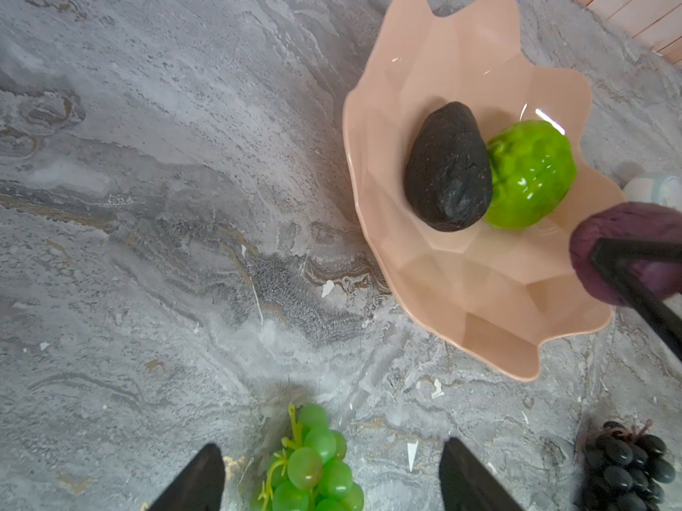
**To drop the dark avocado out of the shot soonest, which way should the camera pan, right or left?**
Left.

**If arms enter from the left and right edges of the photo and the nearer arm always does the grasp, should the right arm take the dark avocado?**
Yes.

